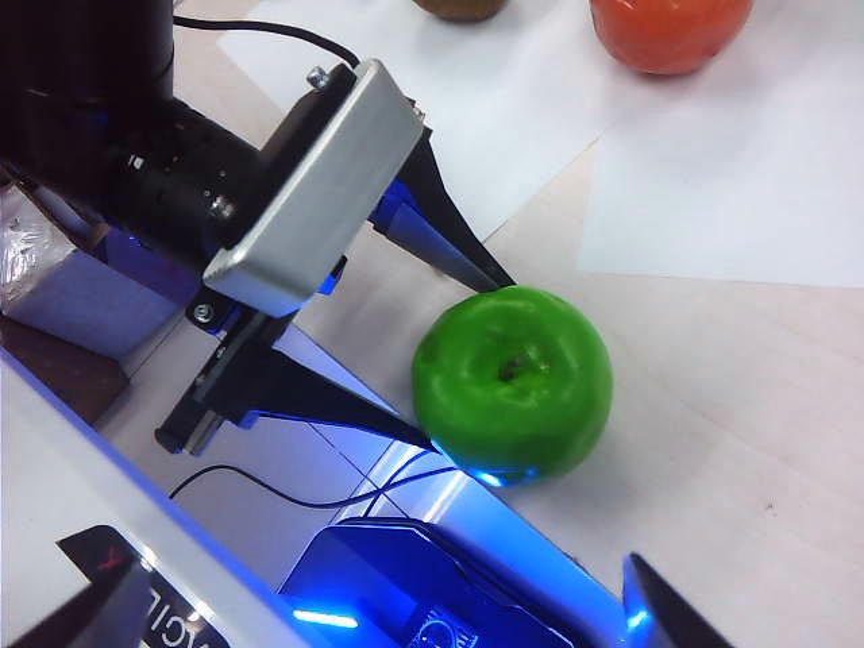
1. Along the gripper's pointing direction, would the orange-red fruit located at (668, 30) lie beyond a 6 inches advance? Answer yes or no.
yes
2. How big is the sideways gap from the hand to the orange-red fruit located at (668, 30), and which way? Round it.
Close to 11 centimetres to the right.
